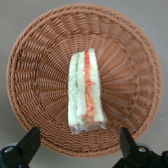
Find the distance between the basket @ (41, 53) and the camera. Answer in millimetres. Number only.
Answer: 288
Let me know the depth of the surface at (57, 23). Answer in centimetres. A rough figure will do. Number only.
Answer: 25
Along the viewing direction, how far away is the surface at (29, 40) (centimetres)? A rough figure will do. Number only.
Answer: 25
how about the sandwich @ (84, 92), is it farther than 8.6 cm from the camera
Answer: Yes
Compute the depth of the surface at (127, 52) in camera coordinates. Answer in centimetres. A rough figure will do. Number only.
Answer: 26
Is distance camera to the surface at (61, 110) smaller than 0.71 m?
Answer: Yes
